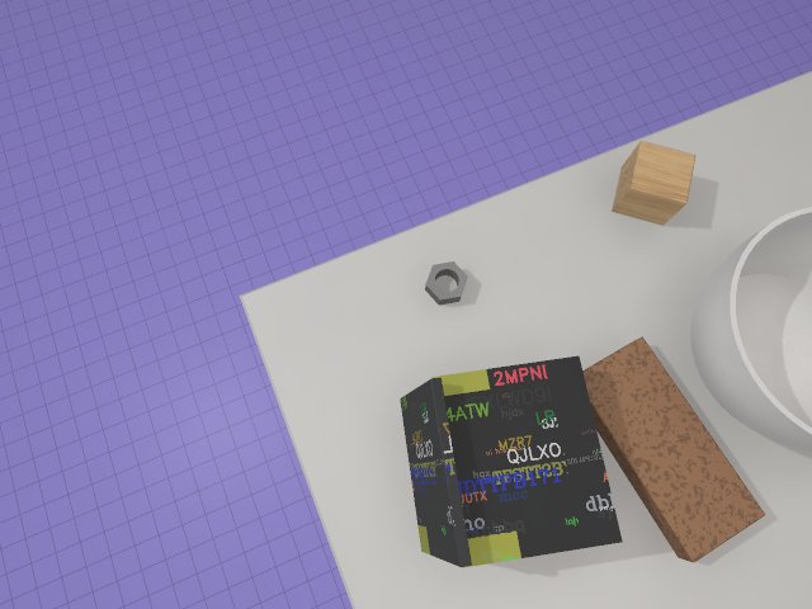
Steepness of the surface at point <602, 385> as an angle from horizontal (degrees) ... 0
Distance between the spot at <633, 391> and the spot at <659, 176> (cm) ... 14.5
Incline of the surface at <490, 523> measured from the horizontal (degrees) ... 0
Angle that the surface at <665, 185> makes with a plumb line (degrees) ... 90
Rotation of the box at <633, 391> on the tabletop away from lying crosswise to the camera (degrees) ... 61
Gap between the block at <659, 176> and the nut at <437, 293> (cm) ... 12.2
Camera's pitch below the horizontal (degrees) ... 74
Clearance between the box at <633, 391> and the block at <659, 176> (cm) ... 9.3
